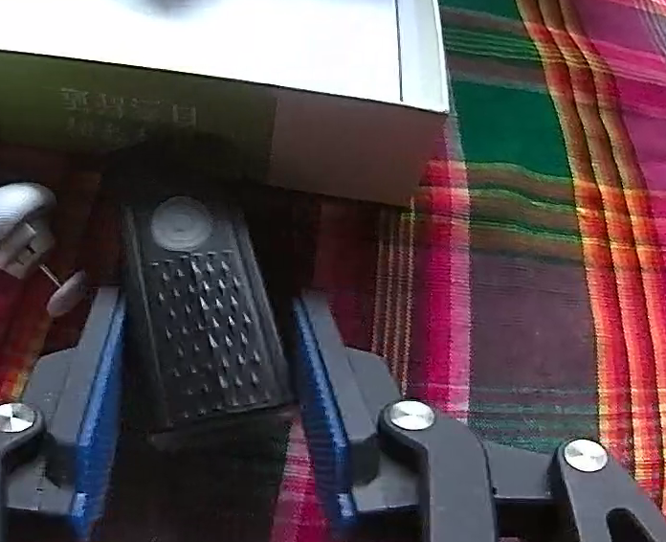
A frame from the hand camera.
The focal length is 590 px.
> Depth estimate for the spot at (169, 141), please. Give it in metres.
0.128 metres
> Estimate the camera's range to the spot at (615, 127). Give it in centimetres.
18.2 centimetres
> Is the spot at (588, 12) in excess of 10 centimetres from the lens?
yes
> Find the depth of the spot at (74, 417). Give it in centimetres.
7.9 centimetres
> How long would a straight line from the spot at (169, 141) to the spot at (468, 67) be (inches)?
4.2 inches
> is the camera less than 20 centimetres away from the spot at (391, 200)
yes
